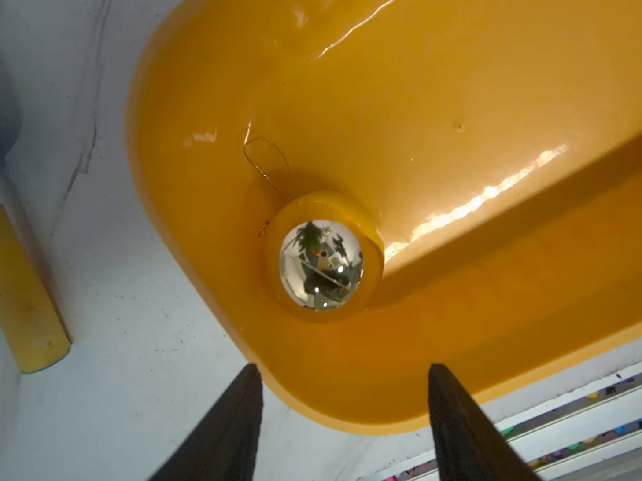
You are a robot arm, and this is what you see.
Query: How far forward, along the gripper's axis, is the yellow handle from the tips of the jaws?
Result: 2.8 inches.
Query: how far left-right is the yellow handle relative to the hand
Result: 7.8 inches left.
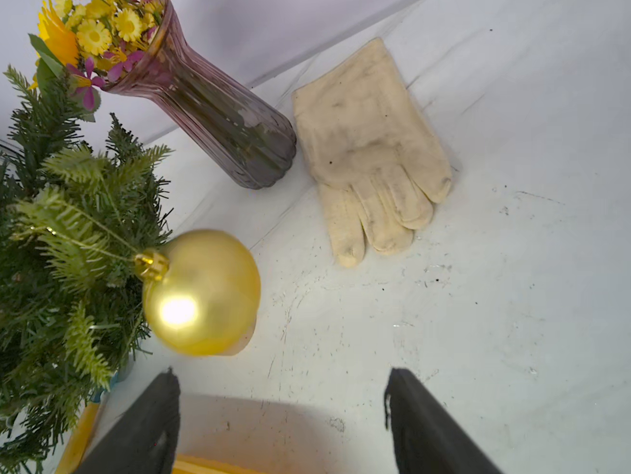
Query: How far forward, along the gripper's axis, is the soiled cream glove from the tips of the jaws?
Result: 10.9 inches.
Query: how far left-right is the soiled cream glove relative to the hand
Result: 3.9 inches right.
